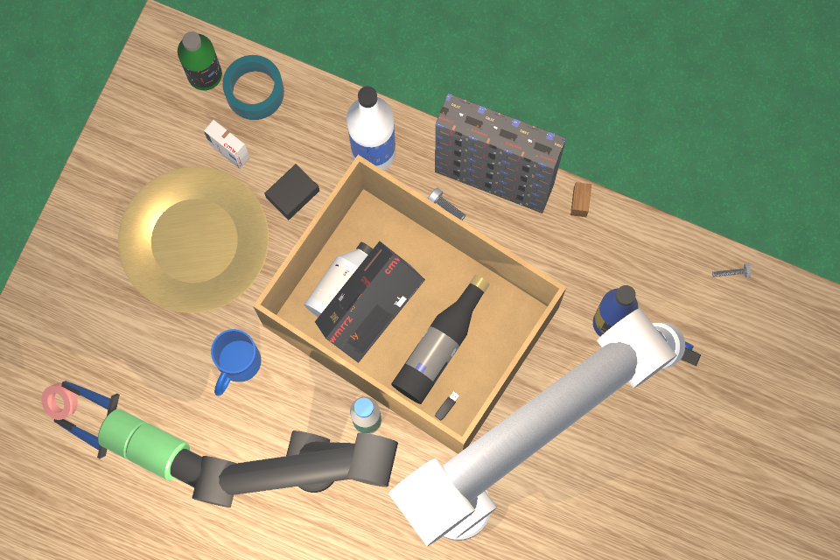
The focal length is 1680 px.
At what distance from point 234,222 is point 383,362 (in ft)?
1.16

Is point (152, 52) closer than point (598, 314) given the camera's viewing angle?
No

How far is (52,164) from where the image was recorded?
11.956 feet

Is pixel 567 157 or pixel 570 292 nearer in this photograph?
pixel 570 292

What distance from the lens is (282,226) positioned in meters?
2.87

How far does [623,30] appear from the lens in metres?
3.70

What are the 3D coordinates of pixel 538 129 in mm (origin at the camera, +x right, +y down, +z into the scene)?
(185, -234, 2616)

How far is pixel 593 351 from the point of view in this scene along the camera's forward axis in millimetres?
2818

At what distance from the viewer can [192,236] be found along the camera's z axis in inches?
112.64

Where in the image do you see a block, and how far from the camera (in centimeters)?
(581, 199), 283.3 centimeters

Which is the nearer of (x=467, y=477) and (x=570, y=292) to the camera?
(x=467, y=477)

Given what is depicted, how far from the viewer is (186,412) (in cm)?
280.0

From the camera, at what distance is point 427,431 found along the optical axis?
276.2 centimetres

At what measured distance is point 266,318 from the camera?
2699 mm

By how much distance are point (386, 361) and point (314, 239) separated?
24.3cm

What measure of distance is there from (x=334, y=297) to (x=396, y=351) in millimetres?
149

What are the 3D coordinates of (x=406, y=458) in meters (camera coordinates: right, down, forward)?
(-0.023, 0.295, 2.782)

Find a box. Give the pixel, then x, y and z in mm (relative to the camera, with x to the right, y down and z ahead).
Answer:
(227, 143), at (-324, -228, 2813)

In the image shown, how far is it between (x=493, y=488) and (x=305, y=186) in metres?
0.60
